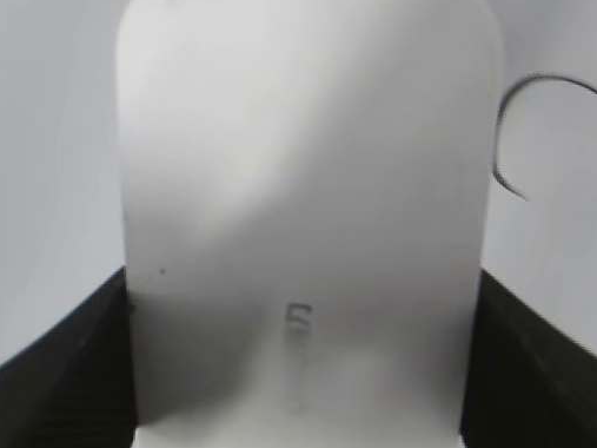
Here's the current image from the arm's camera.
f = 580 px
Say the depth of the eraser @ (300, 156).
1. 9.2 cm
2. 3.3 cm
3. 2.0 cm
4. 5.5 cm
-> 1.
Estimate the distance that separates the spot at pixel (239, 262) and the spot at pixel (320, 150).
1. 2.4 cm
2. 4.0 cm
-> 1.
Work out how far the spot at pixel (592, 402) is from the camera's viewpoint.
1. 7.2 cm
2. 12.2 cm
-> 1.
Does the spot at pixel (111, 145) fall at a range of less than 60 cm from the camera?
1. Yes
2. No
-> 1.
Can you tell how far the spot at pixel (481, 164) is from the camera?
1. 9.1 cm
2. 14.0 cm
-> 1.
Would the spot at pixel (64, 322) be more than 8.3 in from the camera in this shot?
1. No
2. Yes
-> 1.
